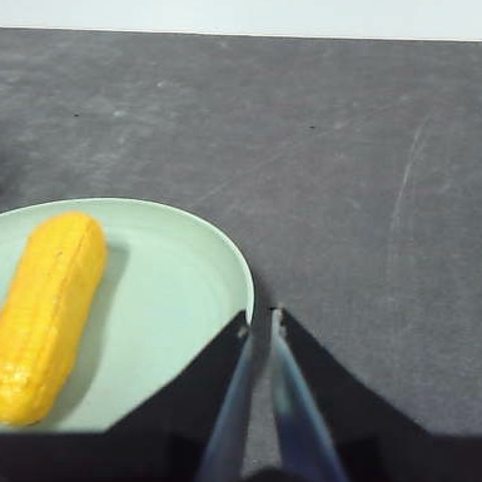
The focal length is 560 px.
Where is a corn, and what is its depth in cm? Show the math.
Location: (31, 351)
Edge pixels: (4, 305), (81, 330)
Size in pixels = sqrt((81 - 4)**2 + (330 - 305)**2) = 81 px
Physical size ~ 3.7 cm
Distance = focal length * physical size / size in pixels = 560 * 3.7 / 81 = 25.6 cm
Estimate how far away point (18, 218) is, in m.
0.352
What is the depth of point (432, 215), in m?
0.391
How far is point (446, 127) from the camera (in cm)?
51.3
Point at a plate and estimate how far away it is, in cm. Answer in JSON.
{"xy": [175, 282], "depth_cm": 32.6}
